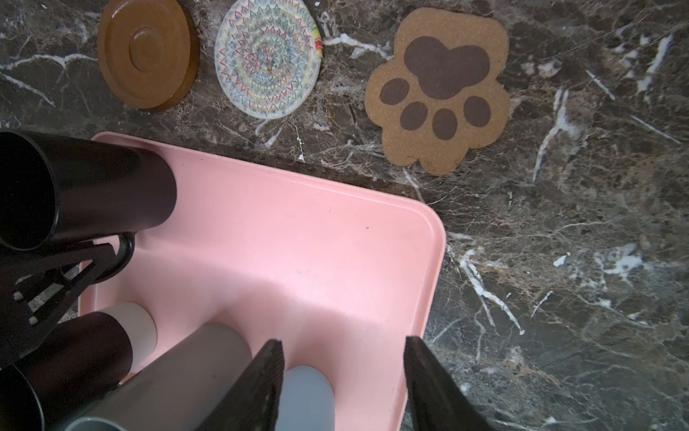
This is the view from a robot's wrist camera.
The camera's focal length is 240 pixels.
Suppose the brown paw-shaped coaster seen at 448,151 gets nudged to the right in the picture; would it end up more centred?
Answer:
No
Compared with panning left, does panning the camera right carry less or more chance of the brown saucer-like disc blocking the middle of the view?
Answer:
Less
